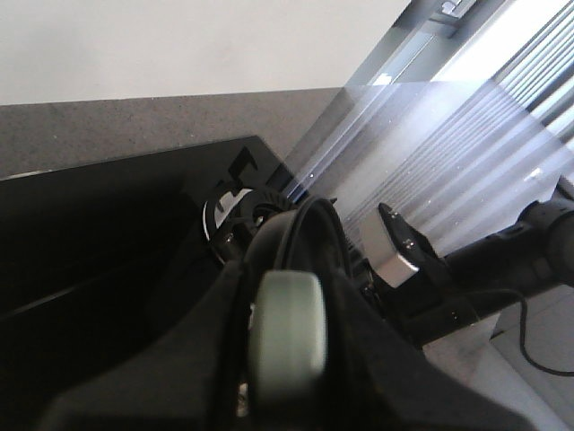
Query: What distance is there between the surface at (489, 282) and the surface at (326, 78)?
Result: approx 77cm
Query: What distance is there between the surface at (48, 61) and the surface at (360, 146)?
Result: approx 63cm
Query: What distance is there between the surface at (124, 152) and the surface at (448, 224)?
Result: approx 67cm
Query: Depth estimate for the surface at (61, 335), please.
Result: I'd estimate 36cm.
Query: Compared to the surface at (48, 61), how much farther from the lens is the surface at (326, 78)?
Result: 54cm behind.
Query: What's nearer the camera in this picture, the surface at (489, 282) or the surface at (448, 224)?
Result: The surface at (489, 282) is closest.
